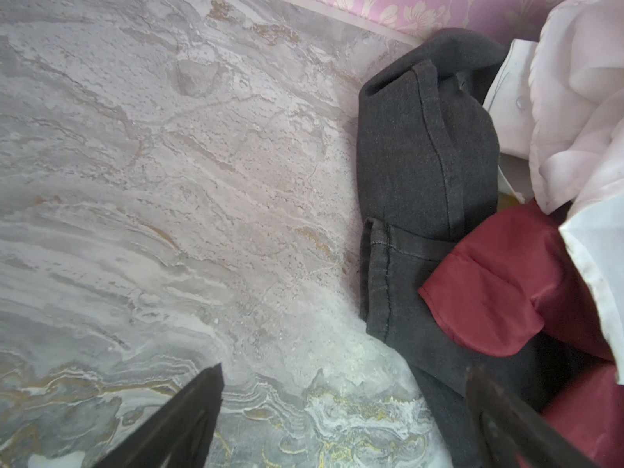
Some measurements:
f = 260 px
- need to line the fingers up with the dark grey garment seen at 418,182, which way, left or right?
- right
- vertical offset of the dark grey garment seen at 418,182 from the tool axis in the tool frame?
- up 3.0 cm
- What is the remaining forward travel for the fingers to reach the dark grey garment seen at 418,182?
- approx. 12.6 cm
